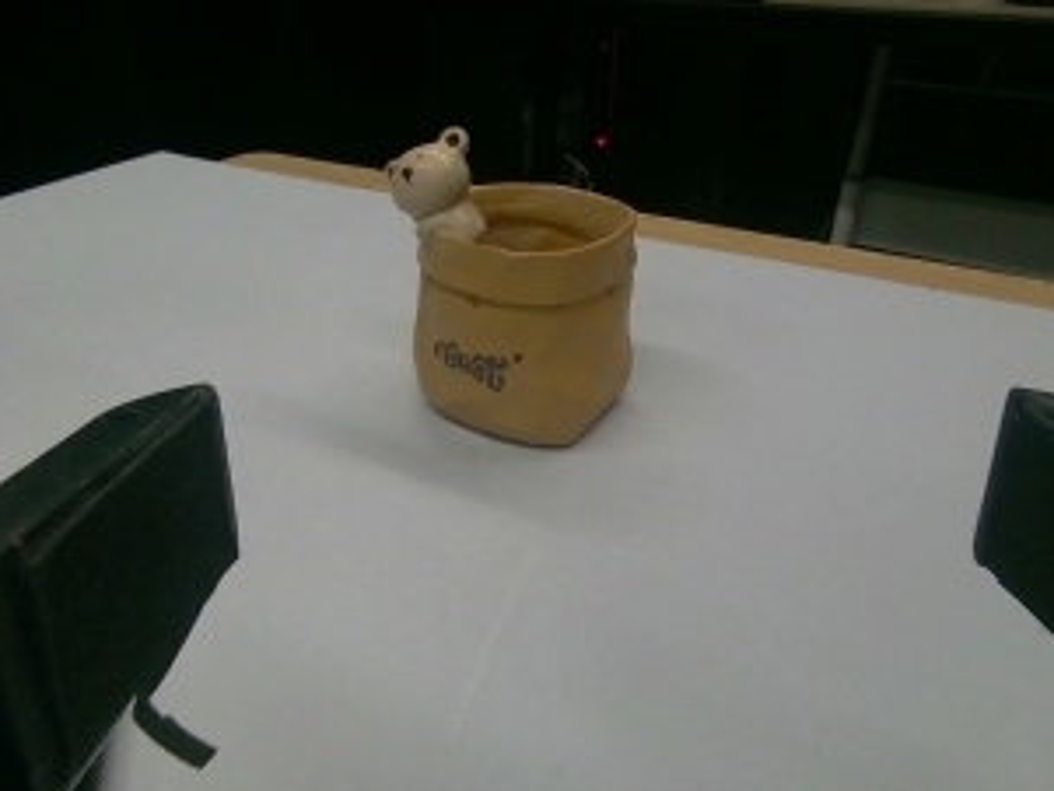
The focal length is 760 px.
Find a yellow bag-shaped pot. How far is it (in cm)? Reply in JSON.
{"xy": [523, 288], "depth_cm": 24.5}
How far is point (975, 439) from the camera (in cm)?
28.4
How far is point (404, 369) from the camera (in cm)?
33.4
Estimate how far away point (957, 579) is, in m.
0.224
